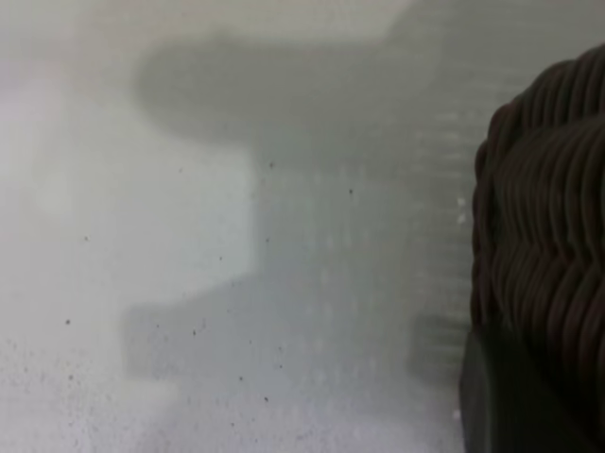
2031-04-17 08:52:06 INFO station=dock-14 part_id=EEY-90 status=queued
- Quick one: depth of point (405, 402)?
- 7.6 inches
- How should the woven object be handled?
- Grip it gently by a sturdy edge so the woven strands aren't crushed or snagged.
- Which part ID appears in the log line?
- The part ID is EEY-90.
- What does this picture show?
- A blurry close-up shows a dark brown woven object at the right edge, beside a pale, speckled surface with grey shadows across it.
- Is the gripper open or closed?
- It can't be determined, because the gripper's jaws aren't clearly visible.
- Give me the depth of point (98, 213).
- 7.0 inches
